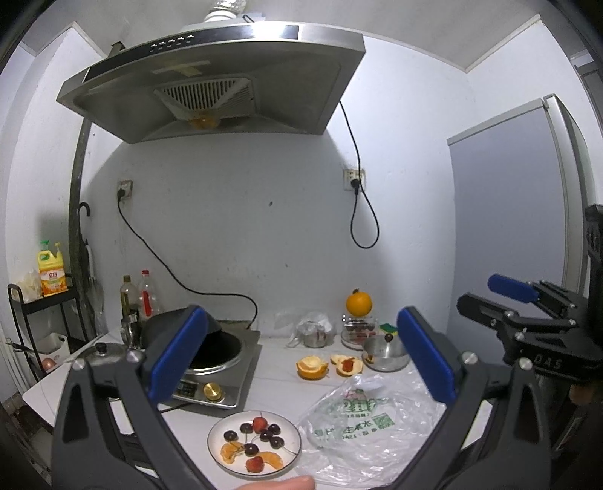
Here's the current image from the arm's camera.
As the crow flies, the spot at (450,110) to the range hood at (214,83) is 121.4 centimeters.
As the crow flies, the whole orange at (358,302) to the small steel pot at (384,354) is 20.9 centimeters.
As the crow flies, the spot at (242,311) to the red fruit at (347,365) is 46.0 centimeters.
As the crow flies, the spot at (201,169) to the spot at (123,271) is 58.2 centimeters.
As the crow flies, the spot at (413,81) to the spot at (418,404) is 140.7 centimeters.
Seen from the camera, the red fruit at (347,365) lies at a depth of 62.1 centimeters.
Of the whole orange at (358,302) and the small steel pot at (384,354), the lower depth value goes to the small steel pot.
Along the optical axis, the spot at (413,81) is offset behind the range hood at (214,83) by 36.9 centimeters.
